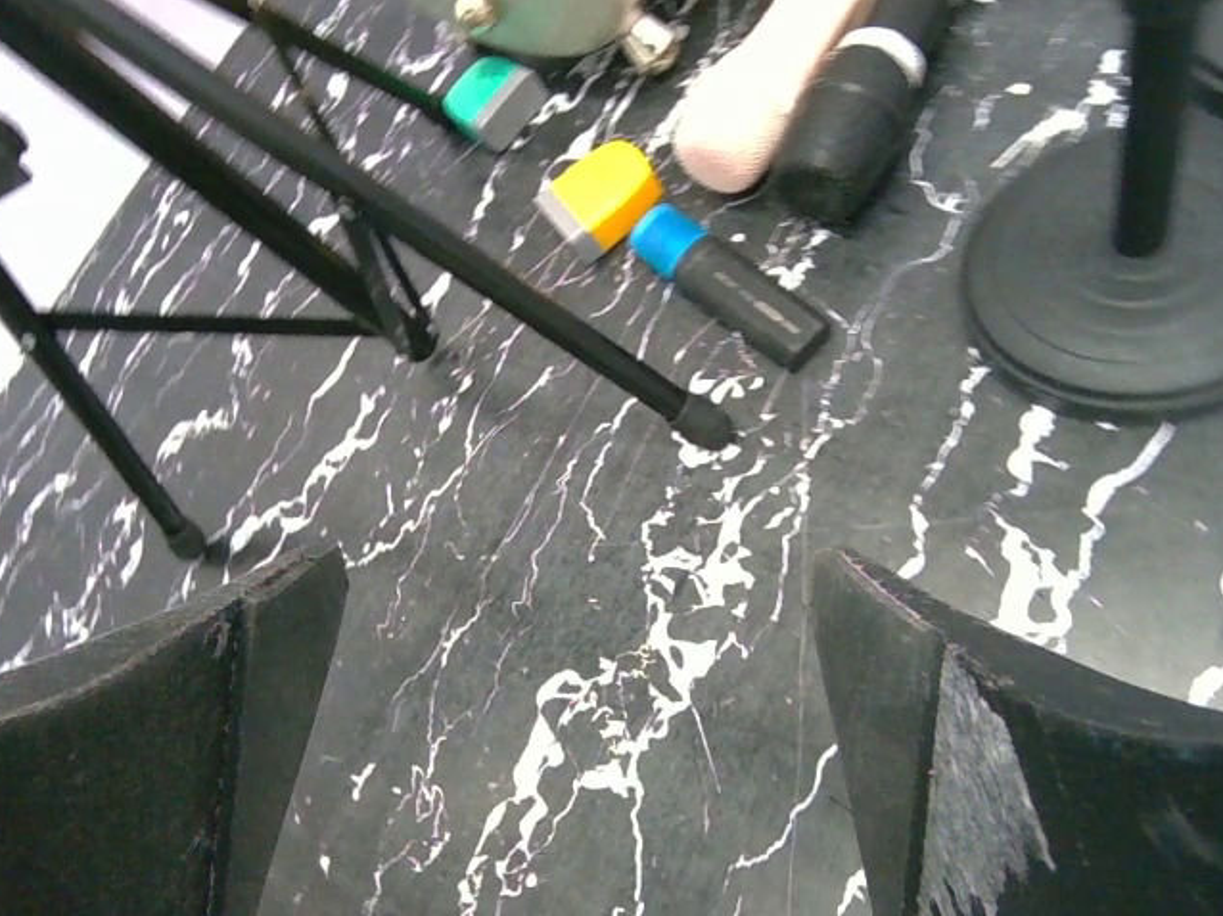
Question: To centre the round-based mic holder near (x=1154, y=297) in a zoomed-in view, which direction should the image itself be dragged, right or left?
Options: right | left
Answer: left

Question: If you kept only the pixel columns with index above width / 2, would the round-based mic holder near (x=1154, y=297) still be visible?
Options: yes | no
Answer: yes

